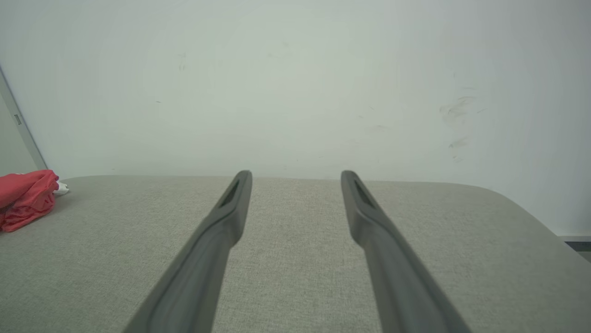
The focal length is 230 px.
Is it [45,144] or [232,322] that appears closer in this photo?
[232,322]

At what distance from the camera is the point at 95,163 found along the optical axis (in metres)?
0.816

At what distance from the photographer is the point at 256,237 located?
0.316 metres

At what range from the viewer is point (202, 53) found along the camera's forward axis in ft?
1.997

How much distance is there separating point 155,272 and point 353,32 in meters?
0.608

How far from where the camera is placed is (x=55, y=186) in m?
0.411

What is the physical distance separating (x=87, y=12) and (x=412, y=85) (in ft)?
3.026

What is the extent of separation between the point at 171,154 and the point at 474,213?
0.810 m

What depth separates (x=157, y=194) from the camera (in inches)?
17.73

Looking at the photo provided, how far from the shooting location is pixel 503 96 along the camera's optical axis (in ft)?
1.764

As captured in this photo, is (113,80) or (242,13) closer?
(242,13)

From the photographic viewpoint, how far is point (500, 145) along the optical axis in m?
0.582

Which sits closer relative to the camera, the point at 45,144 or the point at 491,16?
the point at 491,16

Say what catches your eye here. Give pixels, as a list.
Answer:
- garment [25, 199]

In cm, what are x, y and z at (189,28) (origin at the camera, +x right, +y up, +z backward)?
(-27.7, 35.6, -58.9)

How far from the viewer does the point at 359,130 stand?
0.625 metres

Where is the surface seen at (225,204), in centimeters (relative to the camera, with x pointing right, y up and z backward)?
(-2.7, -1.6, -8.9)

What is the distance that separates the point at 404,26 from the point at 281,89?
331mm
